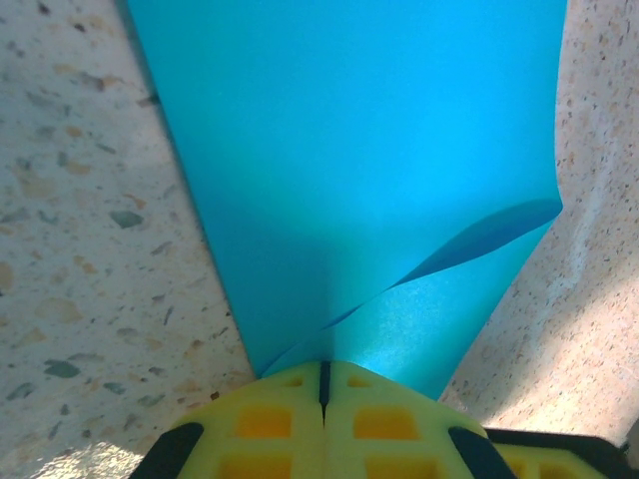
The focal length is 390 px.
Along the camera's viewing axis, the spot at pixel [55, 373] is 2.4in out.
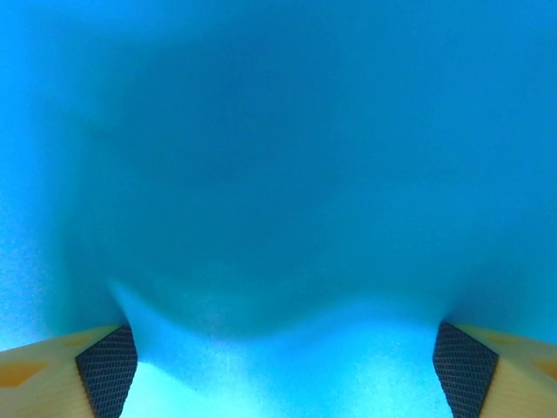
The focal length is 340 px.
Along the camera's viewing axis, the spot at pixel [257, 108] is 2.7in out.
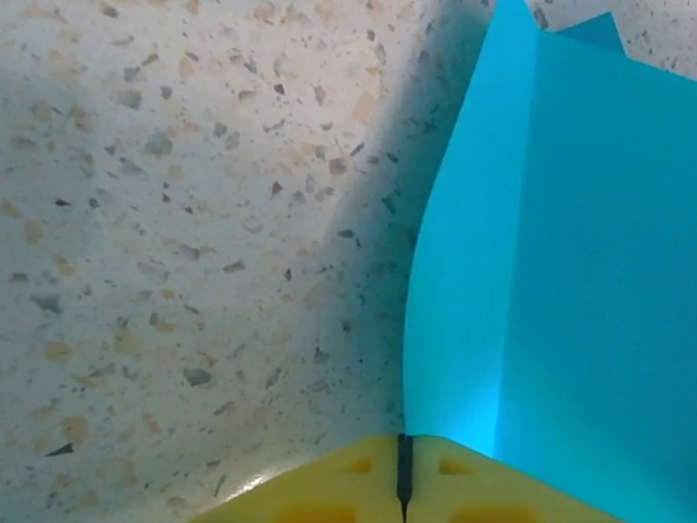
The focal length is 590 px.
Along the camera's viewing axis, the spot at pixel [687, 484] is 3.7in out.
